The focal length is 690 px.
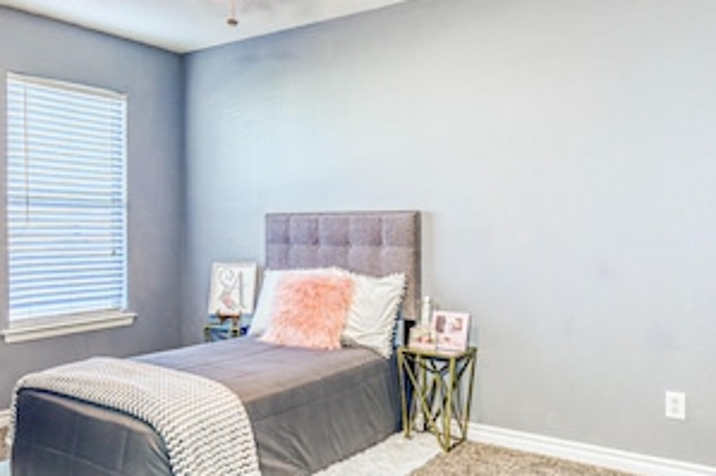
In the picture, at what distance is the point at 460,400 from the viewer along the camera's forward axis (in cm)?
392

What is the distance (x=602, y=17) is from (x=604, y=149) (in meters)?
0.63

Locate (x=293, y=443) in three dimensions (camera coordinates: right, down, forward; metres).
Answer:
(-0.30, 0.91, 3.02)

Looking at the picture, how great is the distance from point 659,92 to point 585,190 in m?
0.53

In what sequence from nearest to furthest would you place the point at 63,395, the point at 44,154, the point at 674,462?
the point at 63,395 < the point at 674,462 < the point at 44,154

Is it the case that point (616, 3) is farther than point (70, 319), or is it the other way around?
point (70, 319)

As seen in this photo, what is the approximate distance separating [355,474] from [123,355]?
2.08 metres

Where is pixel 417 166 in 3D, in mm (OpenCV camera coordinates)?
(313, -407, 4058)

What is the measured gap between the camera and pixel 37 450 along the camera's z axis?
8.73 ft

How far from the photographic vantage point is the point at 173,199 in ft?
16.2

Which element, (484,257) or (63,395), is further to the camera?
(484,257)

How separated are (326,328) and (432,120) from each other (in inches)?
51.6

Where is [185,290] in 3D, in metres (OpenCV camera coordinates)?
(-1.30, 0.40, 5.02)

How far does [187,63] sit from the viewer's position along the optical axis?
4996 millimetres

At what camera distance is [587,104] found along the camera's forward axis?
141 inches

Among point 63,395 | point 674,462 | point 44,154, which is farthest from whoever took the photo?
point 44,154

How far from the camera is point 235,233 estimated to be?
4762mm

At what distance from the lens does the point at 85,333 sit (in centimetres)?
426

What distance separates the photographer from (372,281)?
3920mm

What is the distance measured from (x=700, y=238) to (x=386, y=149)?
5.38 feet

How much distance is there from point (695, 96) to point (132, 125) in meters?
3.28

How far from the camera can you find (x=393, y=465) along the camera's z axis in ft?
11.1
